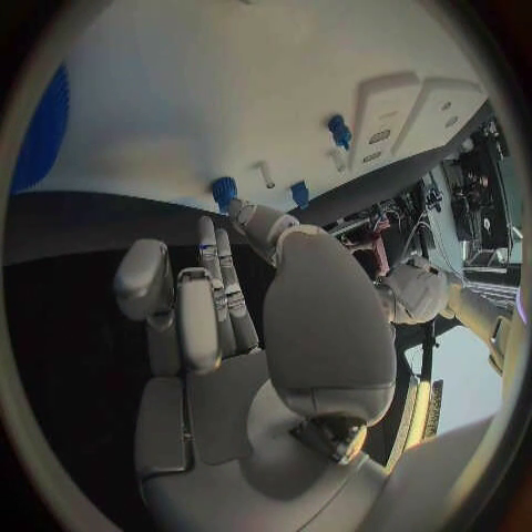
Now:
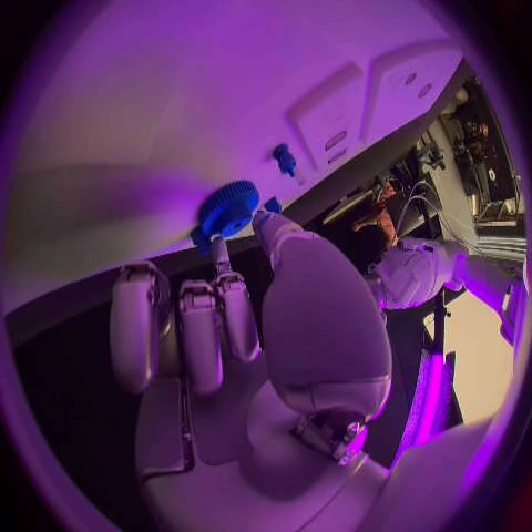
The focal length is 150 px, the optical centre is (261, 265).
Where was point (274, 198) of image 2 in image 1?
[302, 183]
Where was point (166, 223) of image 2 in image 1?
[197, 149]
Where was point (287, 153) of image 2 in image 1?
[344, 126]
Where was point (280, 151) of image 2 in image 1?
[336, 123]
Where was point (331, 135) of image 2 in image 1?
[379, 130]
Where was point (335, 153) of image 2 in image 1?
[373, 152]
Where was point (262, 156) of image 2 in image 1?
[321, 119]
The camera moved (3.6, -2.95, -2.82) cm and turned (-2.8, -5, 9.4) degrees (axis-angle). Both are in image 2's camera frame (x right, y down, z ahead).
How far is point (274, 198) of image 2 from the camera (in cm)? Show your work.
Match in image 1: (302, 183)
Lens distortion: too large to triangulate
Estimated depth ~ 19.2 cm
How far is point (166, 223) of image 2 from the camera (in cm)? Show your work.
Match in image 1: (197, 149)
Lens distortion: too large to triangulate
Estimated depth ~ 11.1 cm
